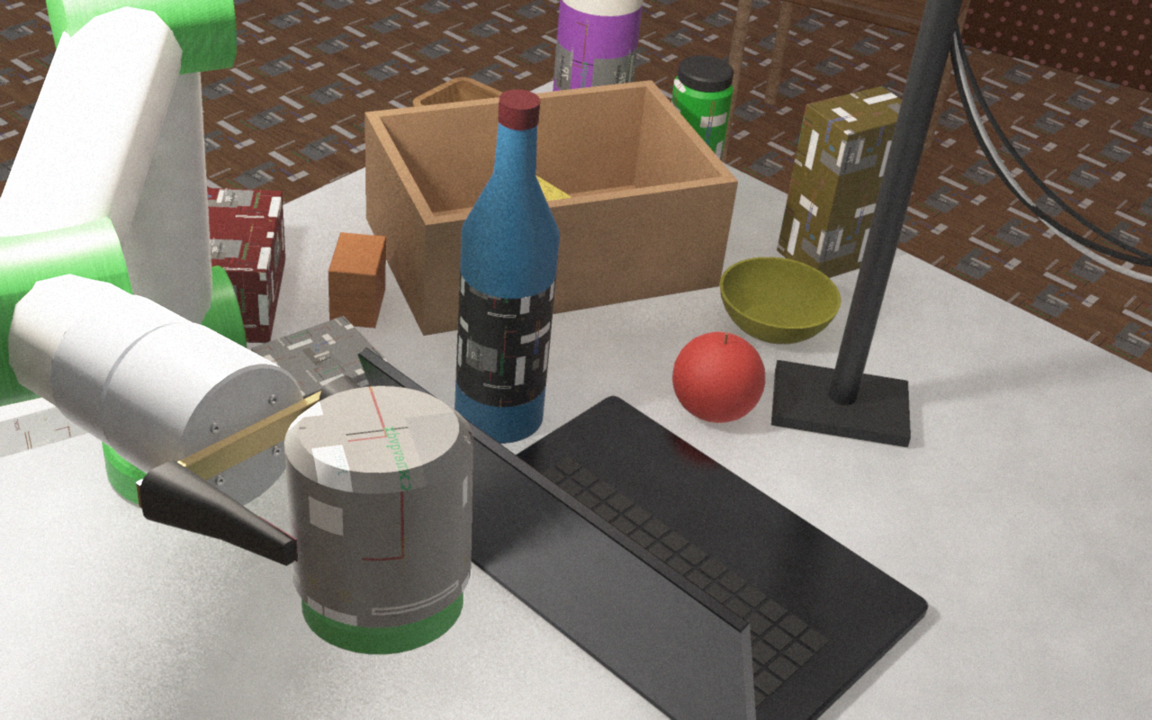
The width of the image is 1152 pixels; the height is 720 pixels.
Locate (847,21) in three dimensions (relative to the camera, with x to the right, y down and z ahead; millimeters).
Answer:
(722, -902, 3846)

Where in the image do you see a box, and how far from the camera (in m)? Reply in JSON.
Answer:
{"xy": [357, 278], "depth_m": 1.278}

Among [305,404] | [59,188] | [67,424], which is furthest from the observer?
[67,424]

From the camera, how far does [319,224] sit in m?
1.44

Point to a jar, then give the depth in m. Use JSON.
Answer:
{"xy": [381, 517], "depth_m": 0.582}

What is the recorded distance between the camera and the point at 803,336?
1.31 metres

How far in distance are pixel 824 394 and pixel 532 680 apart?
405 millimetres

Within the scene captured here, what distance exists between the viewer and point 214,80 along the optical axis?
3.31 m

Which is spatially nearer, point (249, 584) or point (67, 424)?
point (249, 584)

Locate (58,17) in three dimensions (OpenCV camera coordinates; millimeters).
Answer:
(-307, -203, 858)

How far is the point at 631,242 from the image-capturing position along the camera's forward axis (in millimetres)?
1333

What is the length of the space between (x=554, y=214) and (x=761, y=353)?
0.23 metres

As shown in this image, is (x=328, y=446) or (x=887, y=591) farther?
(x=887, y=591)

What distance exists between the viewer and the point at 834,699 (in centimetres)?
101.4

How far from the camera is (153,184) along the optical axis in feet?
3.08

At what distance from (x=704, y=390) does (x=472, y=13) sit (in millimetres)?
2674

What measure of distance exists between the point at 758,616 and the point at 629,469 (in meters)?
0.18

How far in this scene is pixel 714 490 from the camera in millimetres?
1165

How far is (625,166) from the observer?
4.984 ft
